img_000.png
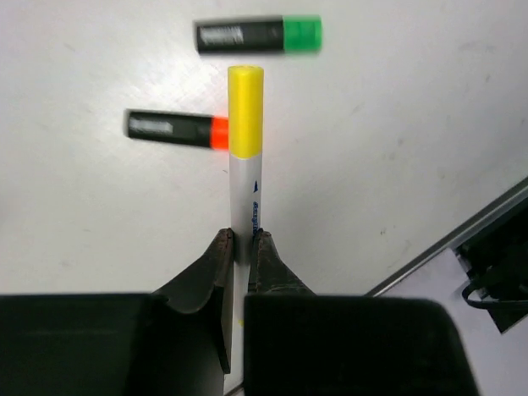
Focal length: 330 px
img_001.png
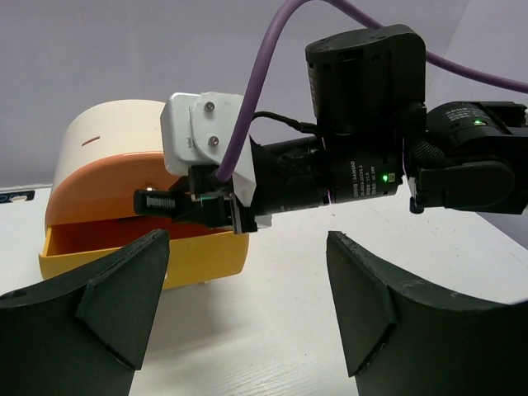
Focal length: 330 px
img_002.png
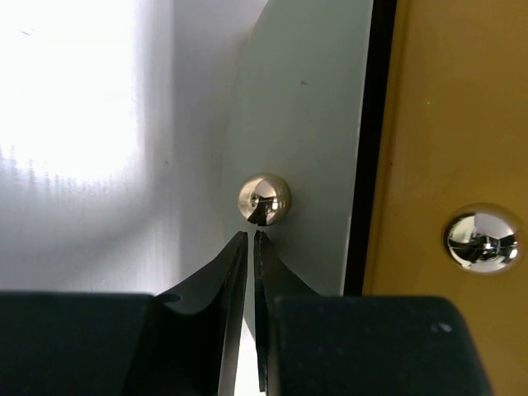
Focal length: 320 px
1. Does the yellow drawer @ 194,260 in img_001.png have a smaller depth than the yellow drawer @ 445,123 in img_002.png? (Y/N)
N
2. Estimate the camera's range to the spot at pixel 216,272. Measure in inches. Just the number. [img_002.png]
3.7
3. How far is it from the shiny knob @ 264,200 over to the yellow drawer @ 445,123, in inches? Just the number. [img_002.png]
2.7
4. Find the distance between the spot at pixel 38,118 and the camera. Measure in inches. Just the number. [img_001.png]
24.1
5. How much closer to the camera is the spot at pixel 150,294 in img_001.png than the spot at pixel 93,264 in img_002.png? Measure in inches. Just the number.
0.9
